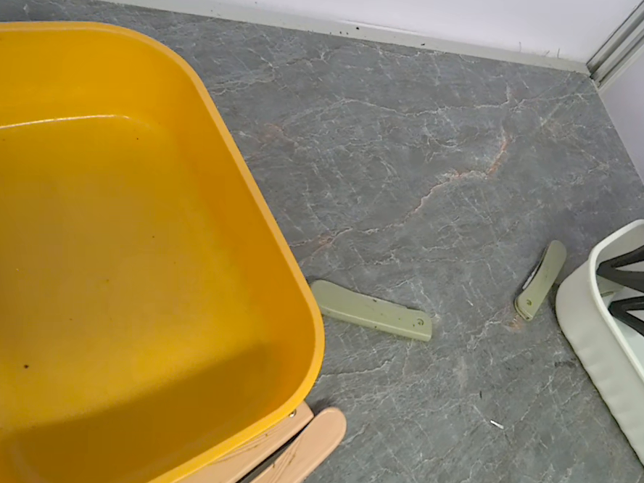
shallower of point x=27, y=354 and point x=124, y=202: Point x=27, y=354.
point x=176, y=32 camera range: 44 centimetres.
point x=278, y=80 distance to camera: 45 centimetres.
